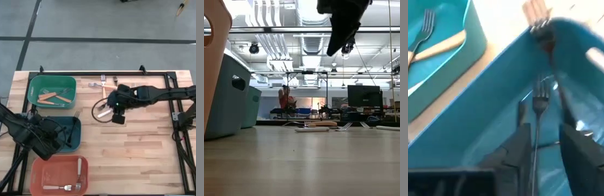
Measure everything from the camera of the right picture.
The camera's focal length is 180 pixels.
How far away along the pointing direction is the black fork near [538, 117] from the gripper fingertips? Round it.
It's 17 cm.
